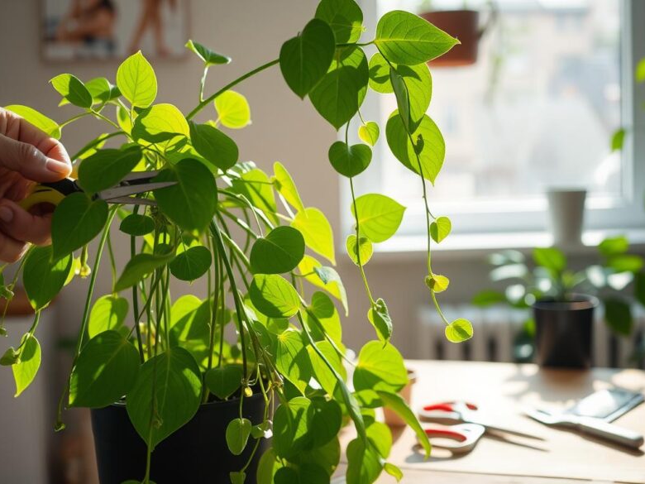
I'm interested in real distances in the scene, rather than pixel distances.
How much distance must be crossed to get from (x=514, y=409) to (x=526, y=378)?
0.18 metres

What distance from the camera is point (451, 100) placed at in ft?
9.16

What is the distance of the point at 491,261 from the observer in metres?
2.25

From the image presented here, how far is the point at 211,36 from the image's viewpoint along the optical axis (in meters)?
2.51

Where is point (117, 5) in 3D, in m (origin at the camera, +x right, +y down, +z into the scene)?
(-0.65, -0.75, 2.48)

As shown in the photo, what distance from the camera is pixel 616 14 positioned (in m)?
2.74

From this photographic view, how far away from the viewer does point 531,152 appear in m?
2.80

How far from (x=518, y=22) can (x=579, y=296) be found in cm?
145

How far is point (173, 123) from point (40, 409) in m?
1.81

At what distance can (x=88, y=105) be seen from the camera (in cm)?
70

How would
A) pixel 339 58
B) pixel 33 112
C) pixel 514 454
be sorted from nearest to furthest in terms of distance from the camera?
pixel 339 58 → pixel 33 112 → pixel 514 454

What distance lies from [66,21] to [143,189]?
2085 mm

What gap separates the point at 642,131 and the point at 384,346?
7.66ft

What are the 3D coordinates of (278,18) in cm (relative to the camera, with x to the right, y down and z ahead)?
(-14, -71, 249)

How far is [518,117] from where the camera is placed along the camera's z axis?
9.15 feet

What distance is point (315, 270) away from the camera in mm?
710

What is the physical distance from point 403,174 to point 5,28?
1.41m

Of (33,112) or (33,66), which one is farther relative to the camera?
(33,66)

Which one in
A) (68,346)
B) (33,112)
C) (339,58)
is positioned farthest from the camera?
(68,346)

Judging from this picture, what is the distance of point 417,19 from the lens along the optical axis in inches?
23.4

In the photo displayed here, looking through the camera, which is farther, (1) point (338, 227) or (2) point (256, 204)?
(1) point (338, 227)

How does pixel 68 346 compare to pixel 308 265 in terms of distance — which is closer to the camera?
pixel 308 265

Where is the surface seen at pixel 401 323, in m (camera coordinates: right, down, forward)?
(0.27, 0.27, 2.64)
